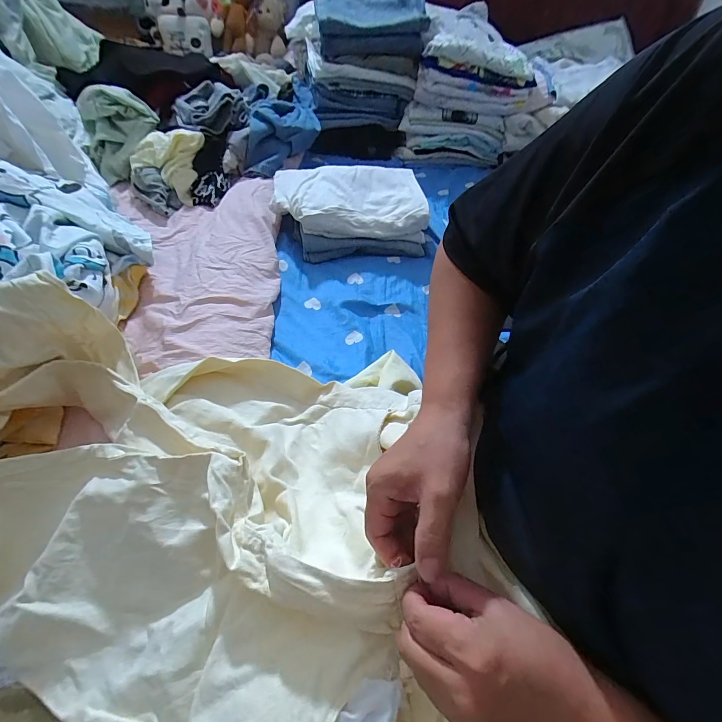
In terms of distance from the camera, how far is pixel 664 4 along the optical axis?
1.31m

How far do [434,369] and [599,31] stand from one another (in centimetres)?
167.1

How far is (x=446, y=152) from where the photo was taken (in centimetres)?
101.8

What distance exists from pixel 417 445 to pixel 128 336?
54.0 centimetres

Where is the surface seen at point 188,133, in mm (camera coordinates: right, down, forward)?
(-379, -499, 824)

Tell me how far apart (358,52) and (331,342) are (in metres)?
0.74

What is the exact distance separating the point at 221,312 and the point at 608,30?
5.438ft

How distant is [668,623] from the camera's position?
0.28 metres

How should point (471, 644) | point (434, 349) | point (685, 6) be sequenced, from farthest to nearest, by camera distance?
1. point (685, 6)
2. point (434, 349)
3. point (471, 644)

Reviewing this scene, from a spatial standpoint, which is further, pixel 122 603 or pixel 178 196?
pixel 178 196

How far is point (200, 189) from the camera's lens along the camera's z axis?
846 mm

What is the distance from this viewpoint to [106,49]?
0.95 m

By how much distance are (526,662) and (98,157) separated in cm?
114.4

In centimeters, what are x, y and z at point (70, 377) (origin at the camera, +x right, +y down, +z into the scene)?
(-36.1, 2.0, 46.6)

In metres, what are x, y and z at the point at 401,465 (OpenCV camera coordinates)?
(0.029, 0.074, 0.268)

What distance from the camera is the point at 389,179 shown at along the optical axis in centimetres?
80.7

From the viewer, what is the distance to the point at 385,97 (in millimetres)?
972

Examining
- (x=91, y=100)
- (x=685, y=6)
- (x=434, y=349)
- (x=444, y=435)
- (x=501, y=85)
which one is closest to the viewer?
(x=444, y=435)

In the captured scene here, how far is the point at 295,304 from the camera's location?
2.192 ft

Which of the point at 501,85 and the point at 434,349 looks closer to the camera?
the point at 434,349

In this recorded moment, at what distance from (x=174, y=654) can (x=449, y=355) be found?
0.35 m

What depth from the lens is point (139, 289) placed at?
2.174 feet

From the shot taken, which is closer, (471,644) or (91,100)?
(471,644)
